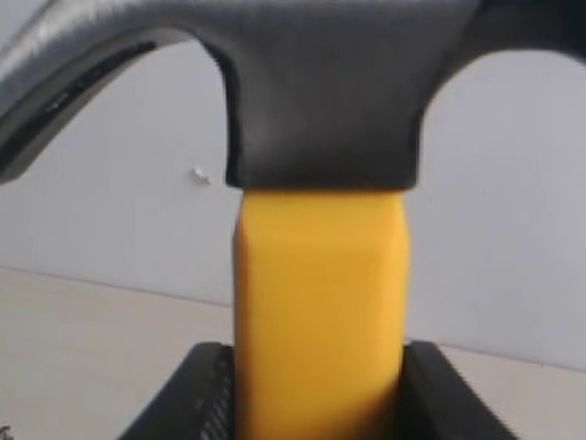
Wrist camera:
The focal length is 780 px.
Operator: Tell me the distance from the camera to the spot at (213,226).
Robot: Around 58.6 centimetres.
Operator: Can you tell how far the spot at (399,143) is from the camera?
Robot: Around 9.3 centimetres.
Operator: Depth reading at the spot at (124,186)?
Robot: Around 60.0 centimetres.
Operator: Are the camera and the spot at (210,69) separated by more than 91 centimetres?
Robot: Nope.
